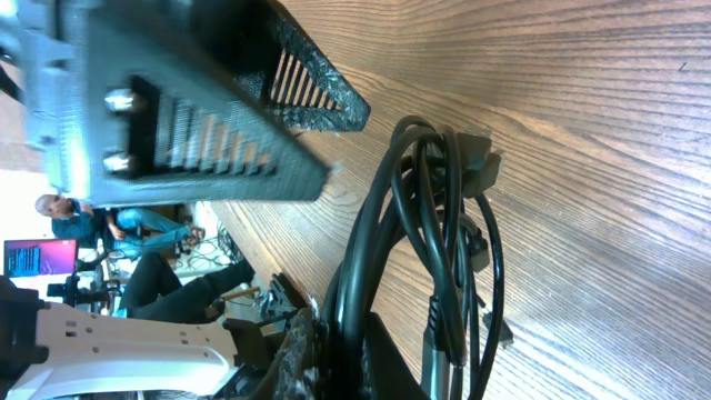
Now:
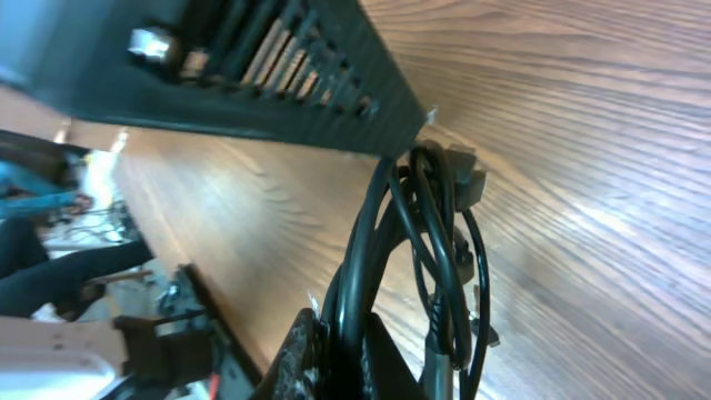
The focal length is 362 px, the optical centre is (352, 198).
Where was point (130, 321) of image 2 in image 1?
[235, 322]
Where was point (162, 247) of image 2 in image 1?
[258, 261]
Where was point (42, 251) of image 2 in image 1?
[176, 278]
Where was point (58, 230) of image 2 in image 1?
[182, 260]
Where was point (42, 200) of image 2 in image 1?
[167, 236]
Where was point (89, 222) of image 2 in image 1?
[204, 250]
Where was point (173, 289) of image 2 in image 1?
[271, 296]
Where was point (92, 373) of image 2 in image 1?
[213, 363]
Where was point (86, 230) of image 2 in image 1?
[203, 257]
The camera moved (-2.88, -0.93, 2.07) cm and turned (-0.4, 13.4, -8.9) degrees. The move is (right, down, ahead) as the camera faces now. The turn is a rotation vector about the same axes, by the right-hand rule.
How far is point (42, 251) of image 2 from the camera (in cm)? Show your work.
In image 1: (176, 278)
Lens distortion: small
With the camera's turn undone = (176, 278) rotated by (0.4, -13.4, 8.9) degrees = (43, 248)
Disparity in y = 248 - 251 = -3 px, too small to triangulate
Depth by eye: about 180.0 cm
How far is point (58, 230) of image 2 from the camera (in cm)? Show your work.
In image 1: (182, 260)
Lens distortion: small
With the camera's turn undone = (182, 260) rotated by (0.4, -13.4, 8.9) degrees = (55, 229)
Disparity in x = 55 - 58 = -3 px, too small to triangulate
Depth by eye: about 299.8 cm
